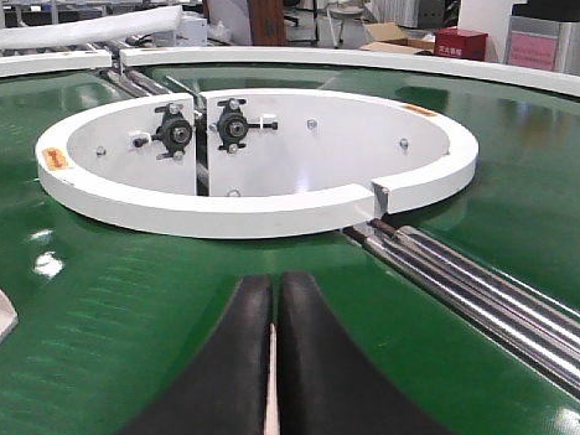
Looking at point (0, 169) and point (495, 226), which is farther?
point (0, 169)

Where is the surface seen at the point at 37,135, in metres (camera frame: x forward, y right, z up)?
(0.994, -0.414, 0.134)

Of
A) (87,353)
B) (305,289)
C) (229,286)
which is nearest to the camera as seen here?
(305,289)

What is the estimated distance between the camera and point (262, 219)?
2.162 ft

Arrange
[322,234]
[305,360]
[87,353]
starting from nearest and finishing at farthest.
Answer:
[305,360] → [87,353] → [322,234]

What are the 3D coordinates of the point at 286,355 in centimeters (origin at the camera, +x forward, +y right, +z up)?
(10.1, 0.0, -2.2)

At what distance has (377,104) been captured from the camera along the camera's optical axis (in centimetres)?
111.9

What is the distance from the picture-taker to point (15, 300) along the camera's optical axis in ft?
1.819

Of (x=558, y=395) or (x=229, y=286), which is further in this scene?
(x=229, y=286)

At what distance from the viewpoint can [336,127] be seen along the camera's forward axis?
116.0 cm

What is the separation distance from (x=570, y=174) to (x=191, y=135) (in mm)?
625

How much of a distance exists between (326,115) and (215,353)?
1099 millimetres

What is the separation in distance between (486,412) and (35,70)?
4.311ft

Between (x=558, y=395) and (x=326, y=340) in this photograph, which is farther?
(x=558, y=395)

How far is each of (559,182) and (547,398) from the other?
48.8 cm

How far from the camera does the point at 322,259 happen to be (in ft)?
2.108

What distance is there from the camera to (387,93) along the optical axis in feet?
4.509

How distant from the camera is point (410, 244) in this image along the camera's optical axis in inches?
26.85

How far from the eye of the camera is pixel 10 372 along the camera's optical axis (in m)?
0.468

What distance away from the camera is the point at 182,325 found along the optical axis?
1.734 feet

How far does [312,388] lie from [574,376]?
0.471 metres

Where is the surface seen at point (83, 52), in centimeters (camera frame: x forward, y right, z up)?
(151.2, -52.0, 41.6)

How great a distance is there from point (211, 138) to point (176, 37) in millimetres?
997
